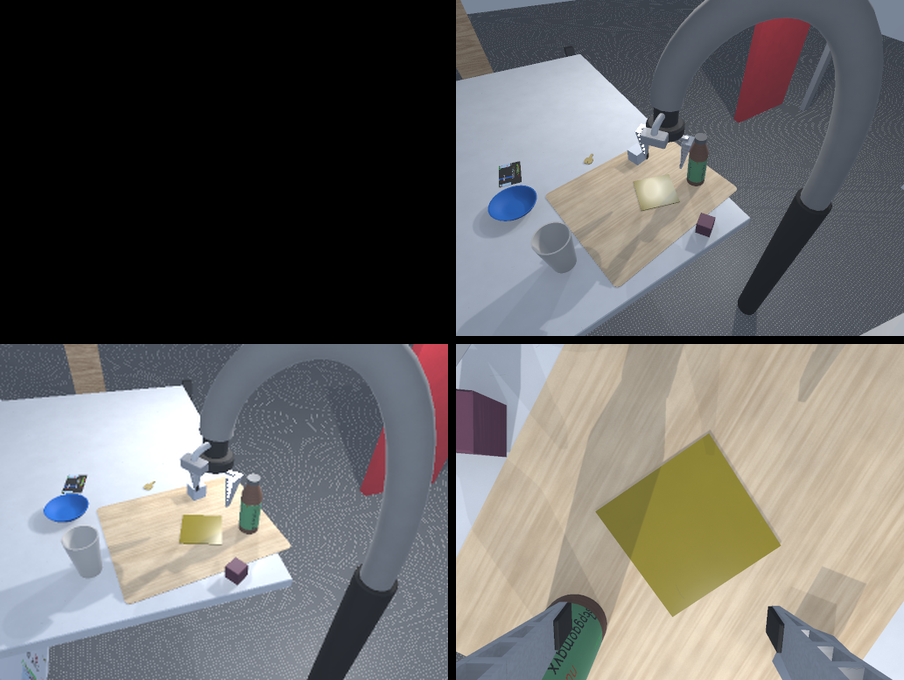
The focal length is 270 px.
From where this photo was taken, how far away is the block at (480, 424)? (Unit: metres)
approximately 0.167 m

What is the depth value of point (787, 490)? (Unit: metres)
approximately 0.207 m

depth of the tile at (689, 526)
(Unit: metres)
approximately 0.206 m

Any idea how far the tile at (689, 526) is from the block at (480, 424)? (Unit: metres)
approximately 0.149 m

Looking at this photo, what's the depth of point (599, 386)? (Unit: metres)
approximately 0.193 m

